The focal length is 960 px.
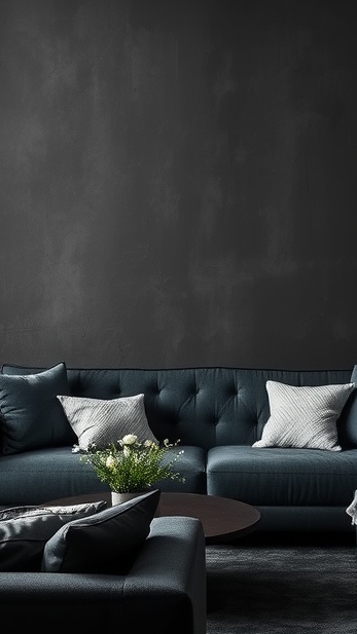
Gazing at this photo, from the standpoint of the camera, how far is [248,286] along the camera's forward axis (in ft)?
18.5

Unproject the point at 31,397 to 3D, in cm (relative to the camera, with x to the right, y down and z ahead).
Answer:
(-75, 41, 499)

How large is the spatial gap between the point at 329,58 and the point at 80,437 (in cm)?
261

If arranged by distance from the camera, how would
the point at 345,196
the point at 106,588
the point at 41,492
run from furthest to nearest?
the point at 345,196 → the point at 41,492 → the point at 106,588

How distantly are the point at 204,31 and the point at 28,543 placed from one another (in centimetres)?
403

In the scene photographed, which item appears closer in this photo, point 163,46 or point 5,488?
point 5,488

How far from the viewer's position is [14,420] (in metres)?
4.93

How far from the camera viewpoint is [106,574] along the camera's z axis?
2.19 m

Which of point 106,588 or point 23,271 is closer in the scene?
point 106,588

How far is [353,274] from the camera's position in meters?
5.58

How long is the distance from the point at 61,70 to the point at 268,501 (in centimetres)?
278

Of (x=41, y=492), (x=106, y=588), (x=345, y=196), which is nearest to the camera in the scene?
(x=106, y=588)

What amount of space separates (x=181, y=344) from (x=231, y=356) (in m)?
0.30

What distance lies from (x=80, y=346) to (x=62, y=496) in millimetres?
1253

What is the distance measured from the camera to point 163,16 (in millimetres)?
5604

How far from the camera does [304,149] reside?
5.58 metres

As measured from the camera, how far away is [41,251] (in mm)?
5652

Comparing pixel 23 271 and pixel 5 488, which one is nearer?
pixel 5 488

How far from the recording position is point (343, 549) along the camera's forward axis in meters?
4.67

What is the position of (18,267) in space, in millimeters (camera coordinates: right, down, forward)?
(-934, -290, 5661)

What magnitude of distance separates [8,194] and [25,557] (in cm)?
369

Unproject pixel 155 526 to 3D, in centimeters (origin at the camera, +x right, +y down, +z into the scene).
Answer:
(-6, 57, 267)

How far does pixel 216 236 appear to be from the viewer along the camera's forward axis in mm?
5630
